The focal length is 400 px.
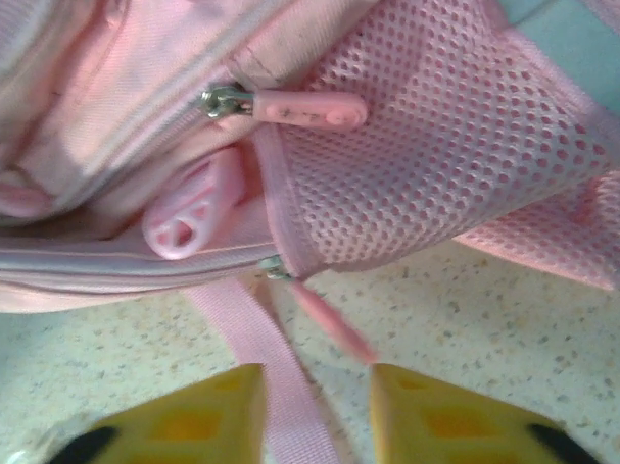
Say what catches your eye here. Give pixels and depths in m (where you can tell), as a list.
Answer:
- mesh side pocket (444, 141)
- pink strap (252, 340): 0.177 m

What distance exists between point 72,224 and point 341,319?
11.0cm

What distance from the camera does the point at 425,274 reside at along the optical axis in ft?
0.507

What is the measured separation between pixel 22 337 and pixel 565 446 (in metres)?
0.268

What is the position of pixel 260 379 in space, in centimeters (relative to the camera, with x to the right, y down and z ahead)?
(-1.0, 3.1, 8.2)

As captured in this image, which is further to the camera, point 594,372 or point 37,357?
point 37,357

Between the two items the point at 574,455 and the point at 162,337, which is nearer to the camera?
the point at 574,455

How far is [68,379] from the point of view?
0.703 ft

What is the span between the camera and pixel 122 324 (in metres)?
0.205

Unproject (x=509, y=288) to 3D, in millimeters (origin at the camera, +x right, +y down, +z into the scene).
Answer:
(72, 20, 144)

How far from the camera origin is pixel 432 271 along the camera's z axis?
154 mm

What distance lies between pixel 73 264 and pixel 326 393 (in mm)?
106

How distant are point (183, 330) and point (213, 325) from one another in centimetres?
1.8

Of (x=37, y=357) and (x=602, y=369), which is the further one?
(x=37, y=357)

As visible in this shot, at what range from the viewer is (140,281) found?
0.124 metres

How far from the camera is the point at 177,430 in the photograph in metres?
0.073

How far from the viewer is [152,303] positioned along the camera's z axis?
19.9 centimetres

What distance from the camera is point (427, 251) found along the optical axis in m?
0.156
